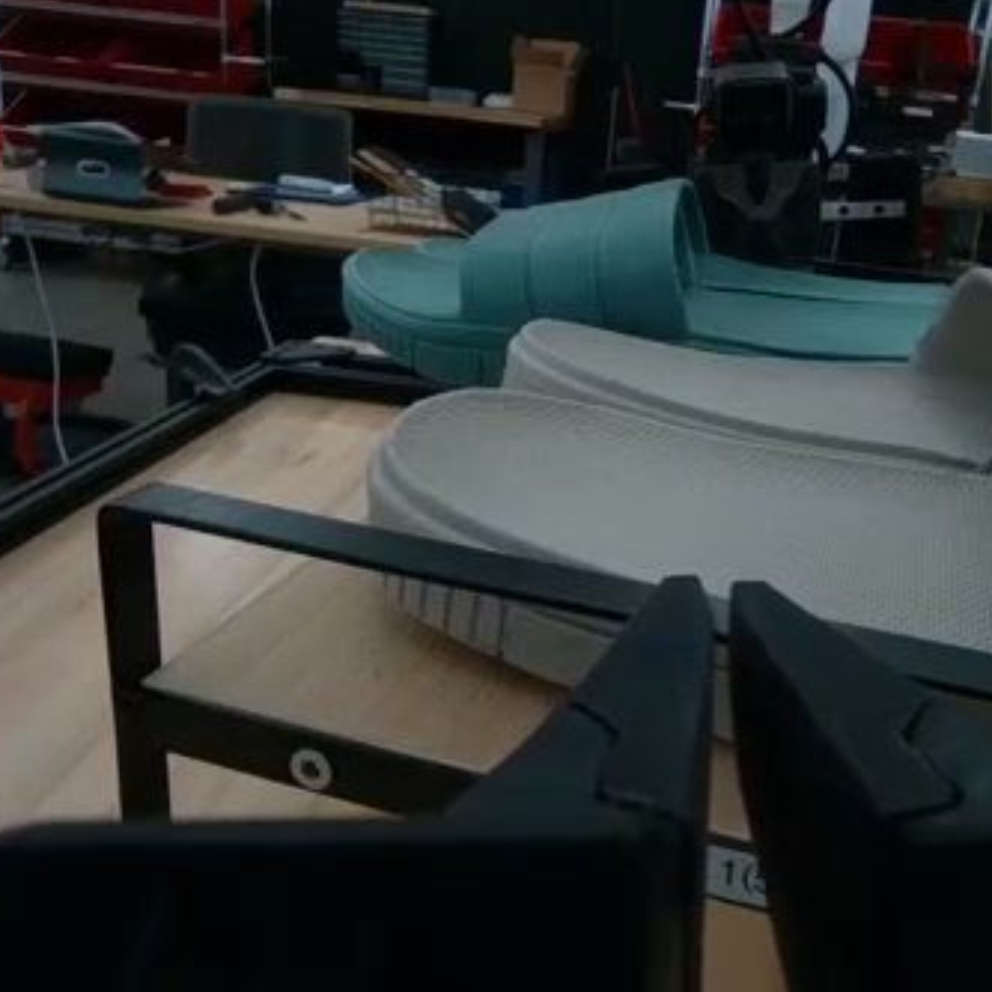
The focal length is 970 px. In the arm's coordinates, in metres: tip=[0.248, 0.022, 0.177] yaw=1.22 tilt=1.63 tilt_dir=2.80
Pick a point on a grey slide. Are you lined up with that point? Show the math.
Grey slide: at (951, 516)
Spot straight below the gripper: below the image
Error right in the image: about 0.058 m
Error up in the image: about 0.089 m
Image right, in the arm's axes = (cos(yaw), sin(yaw)) = (cos(1.22), sin(1.22)) = (0.344, 0.939)
Image up, in the arm's axes = (-sin(yaw), cos(yaw)) = (-0.939, 0.344)
Move = error right * image right + error up * image up = 0.058 * (0.344, 0.939) + 0.089 * (-0.939, 0.344) = (-0.064, 0.085) m
New position = tip + move = (0.248, 0.022) + (-0.064, 0.085) = (0.184, 0.107) m
Length of the move = sqrt((-0.064)^2 + 0.085^2) = 0.106 m
Lined up (within 0.02 m)? 0.106 >= 0.02, so no
